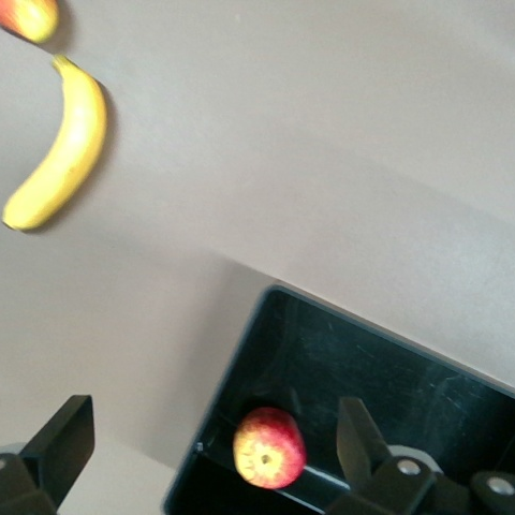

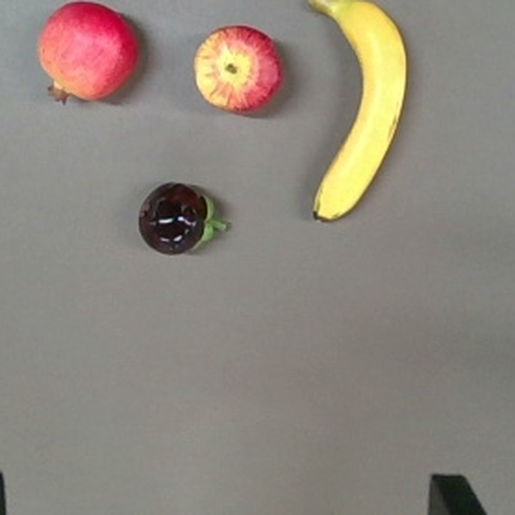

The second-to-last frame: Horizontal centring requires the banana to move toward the right.
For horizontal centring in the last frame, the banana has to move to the left.
